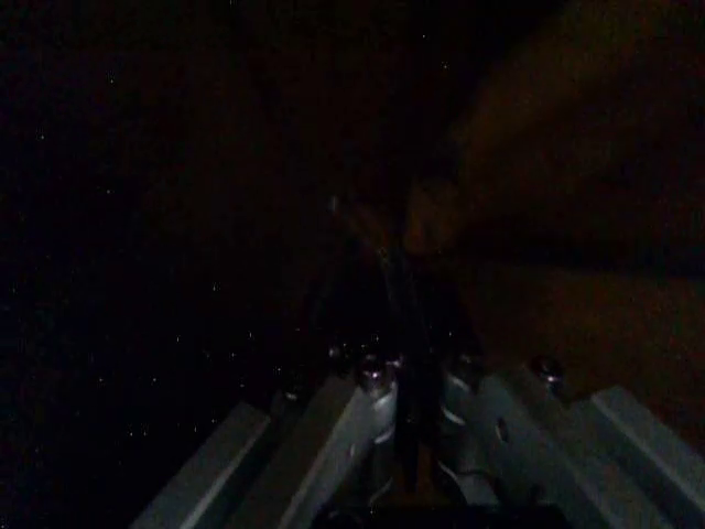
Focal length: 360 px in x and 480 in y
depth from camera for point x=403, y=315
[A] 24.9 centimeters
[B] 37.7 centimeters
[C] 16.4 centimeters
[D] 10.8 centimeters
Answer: [D]
